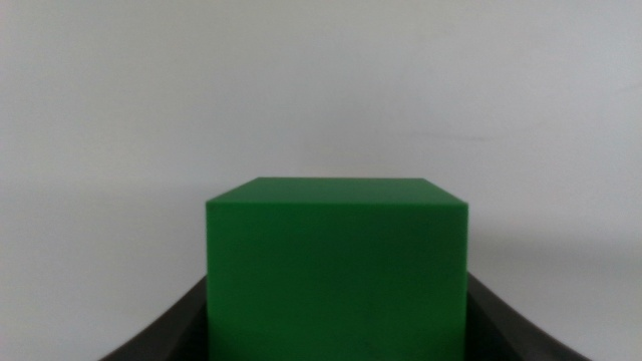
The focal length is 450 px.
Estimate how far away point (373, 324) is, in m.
0.095
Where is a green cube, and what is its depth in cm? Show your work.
Location: (337, 271)
Opposite edges: (208, 269), (465, 269)
Size in the image = 465 - 208 = 257 px
Real size ≈ 5.4 cm
Depth = focal length · real size / size in the image = 450 · 5.4 / 257 = 9.5 cm
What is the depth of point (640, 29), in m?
0.176
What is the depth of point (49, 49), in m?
0.192
